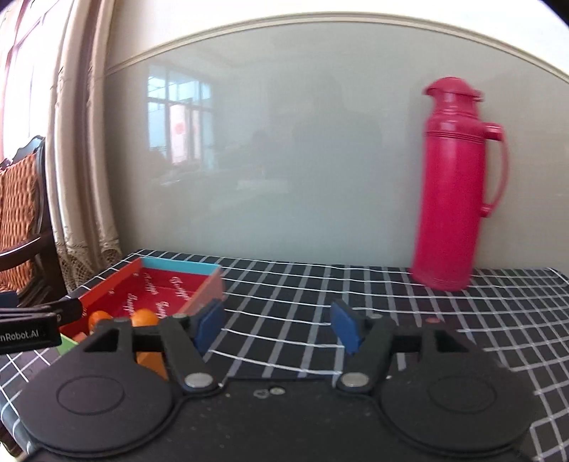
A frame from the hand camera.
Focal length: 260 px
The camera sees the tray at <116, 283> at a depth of 37.5 cm.
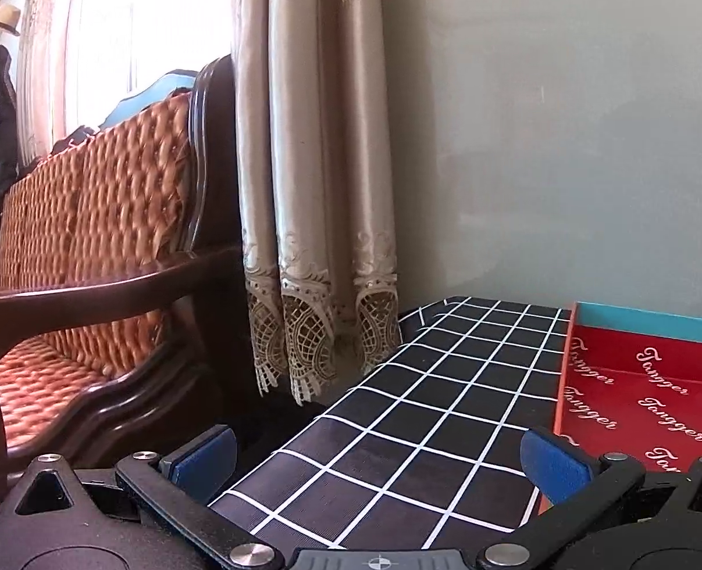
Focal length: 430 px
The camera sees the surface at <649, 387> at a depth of 28.4 cm.
